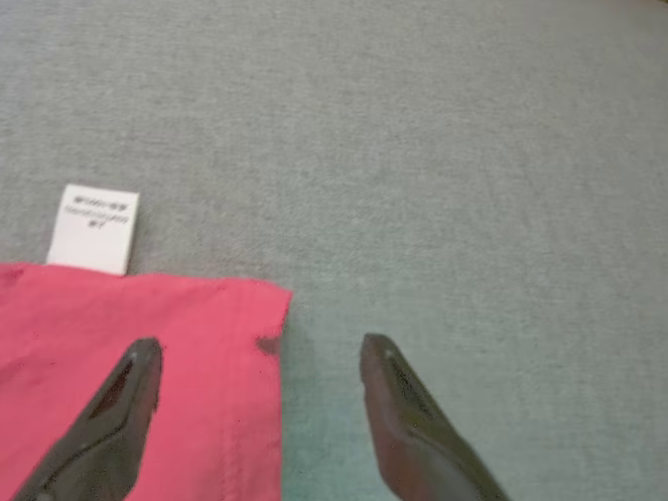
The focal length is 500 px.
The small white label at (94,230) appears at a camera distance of 17.1 centimeters.
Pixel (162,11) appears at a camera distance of 23.2 centimeters.
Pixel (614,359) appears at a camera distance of 20.3 centimeters.
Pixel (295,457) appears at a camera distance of 15.7 centimeters.
